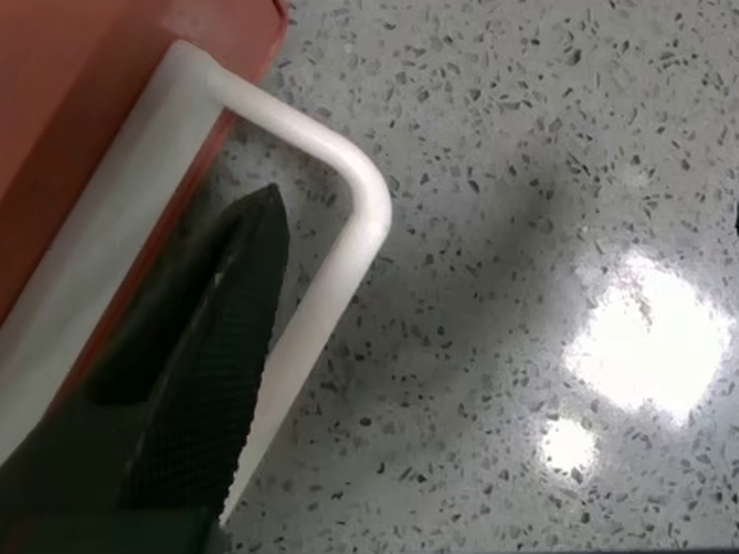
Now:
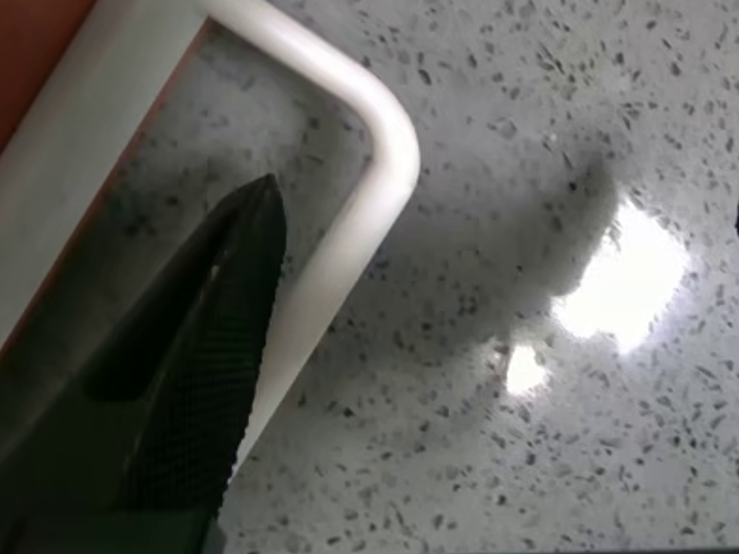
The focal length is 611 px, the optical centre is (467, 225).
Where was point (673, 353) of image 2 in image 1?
[707, 413]
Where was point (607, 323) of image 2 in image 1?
[645, 388]
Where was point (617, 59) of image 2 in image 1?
[634, 160]
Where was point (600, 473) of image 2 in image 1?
[650, 529]
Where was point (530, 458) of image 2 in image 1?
[584, 516]
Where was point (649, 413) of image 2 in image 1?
[690, 470]
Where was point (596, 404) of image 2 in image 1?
[641, 463]
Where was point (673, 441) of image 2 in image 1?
[716, 497]
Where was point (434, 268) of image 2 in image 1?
[490, 346]
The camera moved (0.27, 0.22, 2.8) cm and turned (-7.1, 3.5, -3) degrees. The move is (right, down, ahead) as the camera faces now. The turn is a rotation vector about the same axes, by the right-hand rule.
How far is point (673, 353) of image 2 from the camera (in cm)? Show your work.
Same point in image 1: (707, 413)
Lens distortion: small
Without the rotation = (707, 413) rotated by (7.1, -3.5, 3) degrees = (651, 340)
Parallax in x = 651 - 673 = -22 px
Pixels from centre = 651 - 467 = 184 px
Depth = (focal length × move right - pixels from centre × move ahead) / parallax = (611 × 0.27 - 184 × 2.8) / (-22) = (164.97 - 515.2) / (-22) = -350.23 / (-22) = 15.9 cm
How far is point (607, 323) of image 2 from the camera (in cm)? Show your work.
Same point in image 1: (645, 388)
Lens distortion: small
Without the rotation = (645, 388) rotated by (7.1, -3.5, 3) degrees = (595, 315)
Parallax in x = 595 - 607 = -12 px
Pixels from centre = 595 - 467 = 128 px
Depth = (focal length × move right - pixels from centre × move ahead) / parallax = (611 × 0.27 - 128 × 2.8) / (-12) = (164.97 - 358.4) / (-12) = -193.43 / (-12) = 16.1 cm
